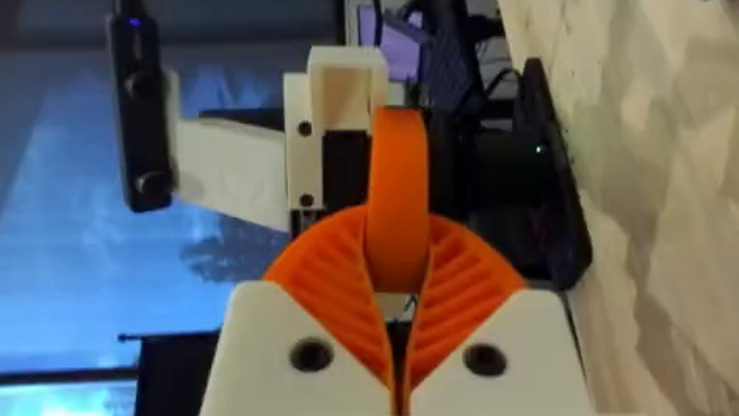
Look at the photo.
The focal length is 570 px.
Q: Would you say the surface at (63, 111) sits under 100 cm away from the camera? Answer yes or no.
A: No
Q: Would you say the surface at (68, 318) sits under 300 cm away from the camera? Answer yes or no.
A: Yes
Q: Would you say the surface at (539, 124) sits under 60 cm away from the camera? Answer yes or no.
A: Yes
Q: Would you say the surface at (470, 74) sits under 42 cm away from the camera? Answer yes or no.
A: No
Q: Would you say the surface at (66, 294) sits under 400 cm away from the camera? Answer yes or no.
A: Yes
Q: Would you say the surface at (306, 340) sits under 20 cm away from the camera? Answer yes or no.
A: Yes
